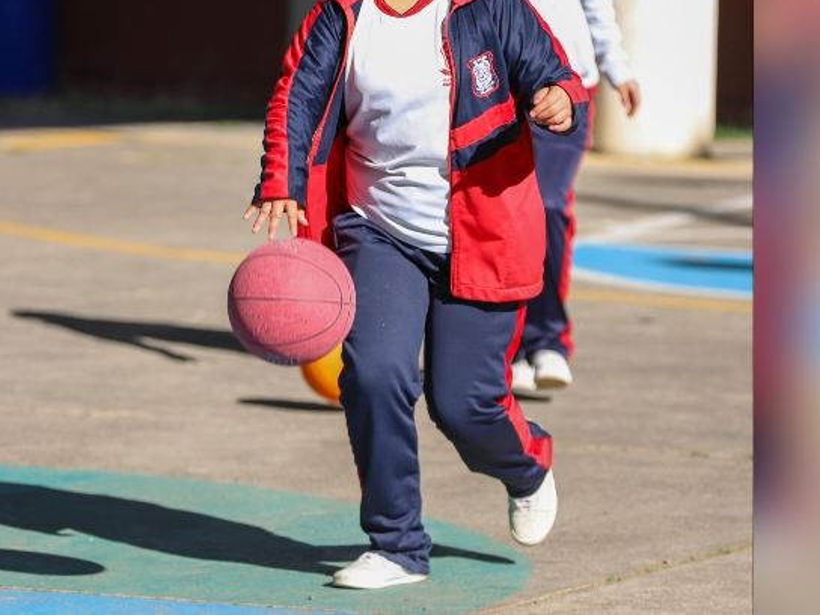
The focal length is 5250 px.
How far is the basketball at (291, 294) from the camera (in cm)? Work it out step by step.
Edges: (227, 302), (355, 302)
Real size ≈ 27.6 cm
Size in pixels = 355 - 227 = 128 px
Distance = focal length · real size / size in pixels = 5250 · 27.6 / 128 = 1132.0 cm
